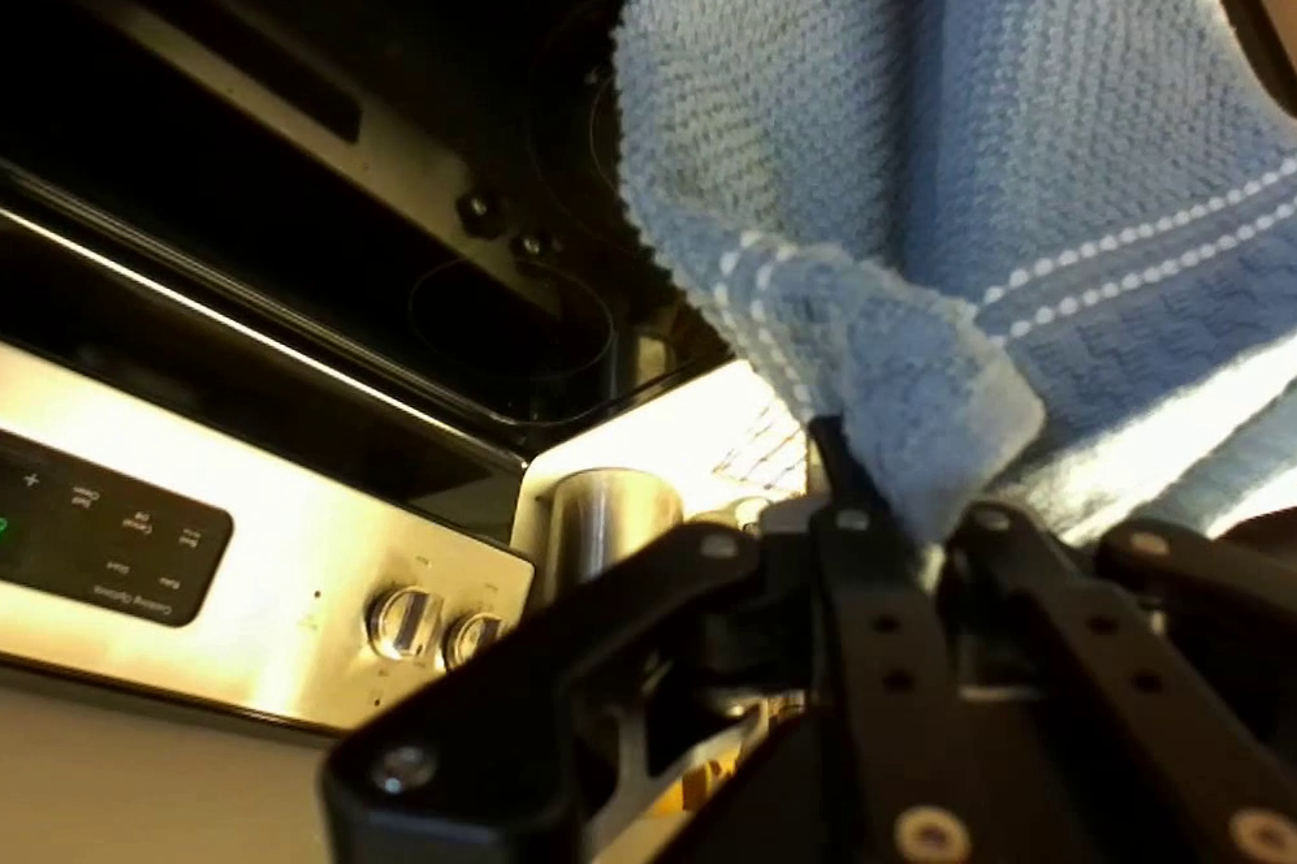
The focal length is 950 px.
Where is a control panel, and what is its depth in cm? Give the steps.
Position in the image: (60, 514)
Edges: (2, 580), (51, 448)
Apparent span = √((51 - 2)² + (580 - 448)²) = 141 px
Real span ≈ 7.5 cm
Distance from the camera = focal length × real span / apparent span = 950 × 7.5 / 141 = 50.5 cm
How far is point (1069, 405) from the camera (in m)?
0.161
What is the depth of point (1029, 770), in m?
0.087
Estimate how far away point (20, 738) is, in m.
0.561
